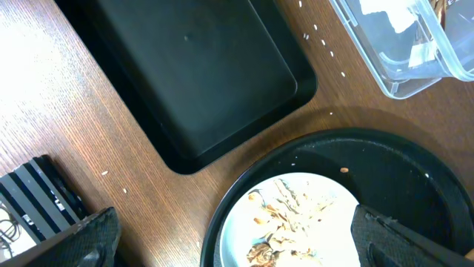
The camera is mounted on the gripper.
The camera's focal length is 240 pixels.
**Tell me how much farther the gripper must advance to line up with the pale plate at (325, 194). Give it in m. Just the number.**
0.166

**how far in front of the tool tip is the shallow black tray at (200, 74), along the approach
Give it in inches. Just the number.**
8.6

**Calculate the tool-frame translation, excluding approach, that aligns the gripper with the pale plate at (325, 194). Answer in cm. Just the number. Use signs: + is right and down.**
+11.0, +12.8

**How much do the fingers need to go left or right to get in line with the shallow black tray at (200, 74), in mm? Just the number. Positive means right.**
-44

